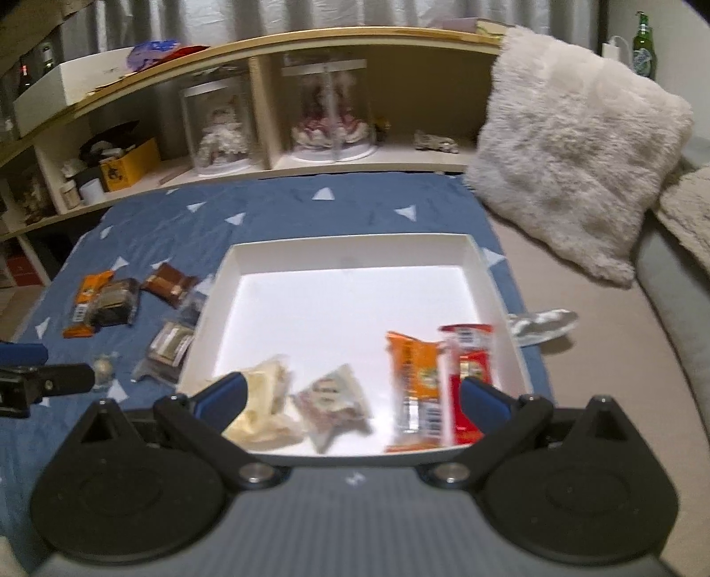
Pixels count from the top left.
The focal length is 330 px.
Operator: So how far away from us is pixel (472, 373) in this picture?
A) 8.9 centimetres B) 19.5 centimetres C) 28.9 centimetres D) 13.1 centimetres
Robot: C) 28.9 centimetres
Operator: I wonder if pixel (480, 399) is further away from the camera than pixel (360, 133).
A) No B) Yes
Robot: A) No
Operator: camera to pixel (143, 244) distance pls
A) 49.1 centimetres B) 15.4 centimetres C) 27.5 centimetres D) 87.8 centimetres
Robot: A) 49.1 centimetres
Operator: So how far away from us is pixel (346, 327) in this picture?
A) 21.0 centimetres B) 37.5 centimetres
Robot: B) 37.5 centimetres
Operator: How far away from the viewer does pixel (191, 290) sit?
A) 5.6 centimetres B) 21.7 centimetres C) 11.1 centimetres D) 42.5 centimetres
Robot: D) 42.5 centimetres
